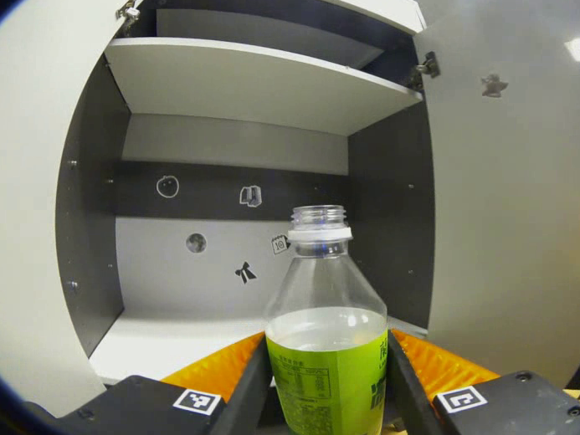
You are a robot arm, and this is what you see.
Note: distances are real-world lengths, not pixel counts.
| distance the spot at 510,364 to the spot at 388,43 | 66.2 centimetres |
| the spot at 334,308 depth estimate | 11.2 centimetres |
| the spot at 335,230–the spot at 423,330 distance | 37.2 centimetres |
| camera depth of the spot at 510,364 | 19.4 centimetres |
| the spot at 335,230 camera depth | 12.2 centimetres |
| the spot at 423,330 camera depth | 36.5 centimetres |
